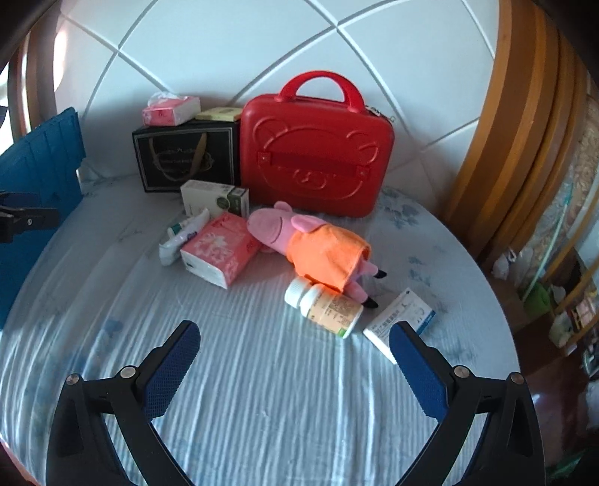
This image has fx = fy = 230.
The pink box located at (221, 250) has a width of 121 millimeters.
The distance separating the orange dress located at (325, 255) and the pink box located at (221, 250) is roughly 153 millimeters.
